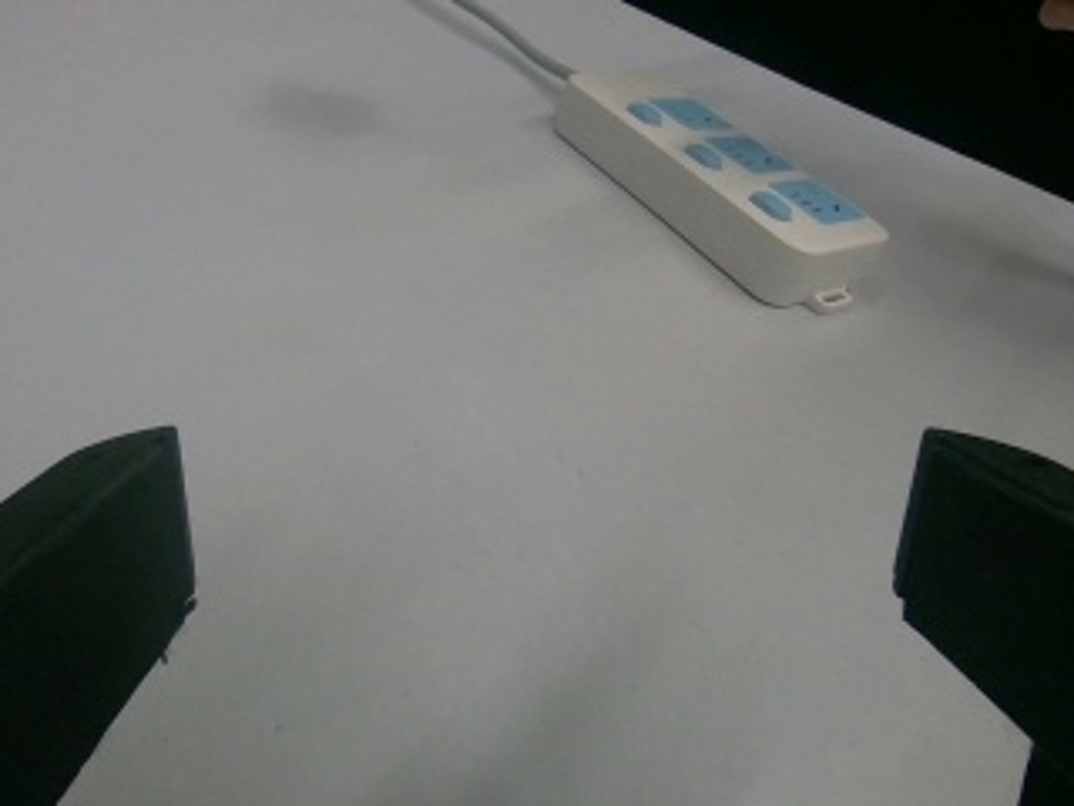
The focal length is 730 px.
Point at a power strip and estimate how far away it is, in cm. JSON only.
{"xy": [790, 240], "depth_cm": 29.1}
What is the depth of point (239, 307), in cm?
23.4
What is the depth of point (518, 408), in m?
0.228
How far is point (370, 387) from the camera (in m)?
0.221
